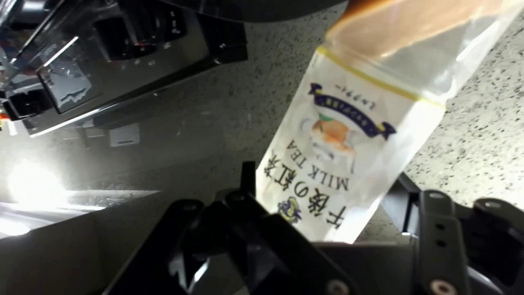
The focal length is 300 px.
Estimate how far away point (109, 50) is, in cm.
38.2
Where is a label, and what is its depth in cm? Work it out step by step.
Pixel: (357, 125)
Edges: (280, 125), (394, 181)
Size in the image = √((394 − 280)² + (181 − 125)²) = 127 px
Real size ≈ 5.7 cm
Distance from the camera = focal length × real size ÷ size in the image = 300 × 5.7 ÷ 127 = 13.5 cm
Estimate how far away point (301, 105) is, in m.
0.14
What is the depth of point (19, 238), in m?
0.79
